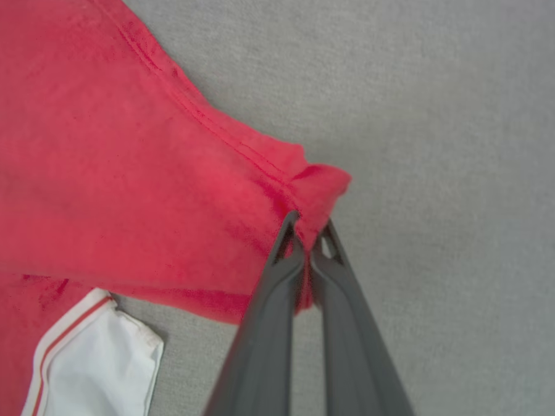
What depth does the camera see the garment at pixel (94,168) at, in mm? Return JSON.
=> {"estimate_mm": 223}
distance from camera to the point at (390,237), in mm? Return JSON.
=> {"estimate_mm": 220}
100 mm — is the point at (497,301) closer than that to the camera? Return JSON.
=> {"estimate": false}
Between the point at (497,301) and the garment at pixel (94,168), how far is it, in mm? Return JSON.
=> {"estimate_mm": 320}
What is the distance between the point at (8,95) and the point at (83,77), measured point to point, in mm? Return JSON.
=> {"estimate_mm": 57}
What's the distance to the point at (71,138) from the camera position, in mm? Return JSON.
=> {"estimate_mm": 224}
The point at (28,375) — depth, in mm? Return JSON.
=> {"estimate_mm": 225}
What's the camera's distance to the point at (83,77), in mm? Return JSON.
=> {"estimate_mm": 227}
